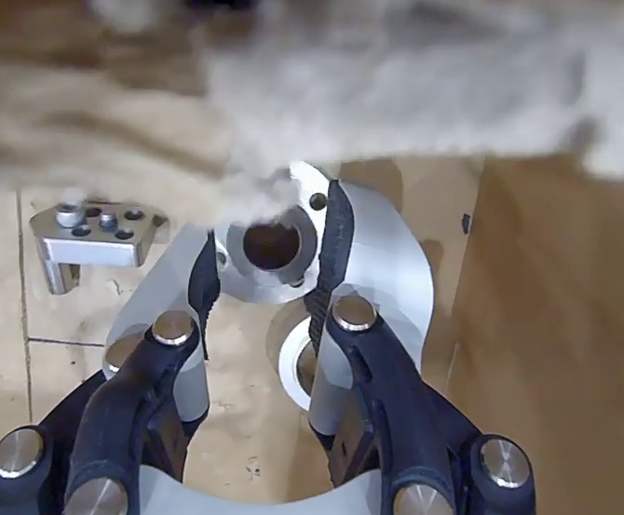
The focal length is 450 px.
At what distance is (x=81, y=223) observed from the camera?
15.2 centimetres

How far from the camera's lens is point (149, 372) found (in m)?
0.08

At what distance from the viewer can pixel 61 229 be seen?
0.488ft

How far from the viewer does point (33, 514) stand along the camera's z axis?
6.6 centimetres

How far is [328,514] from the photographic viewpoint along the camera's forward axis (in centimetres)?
6.5

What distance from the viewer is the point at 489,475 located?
7.5 centimetres
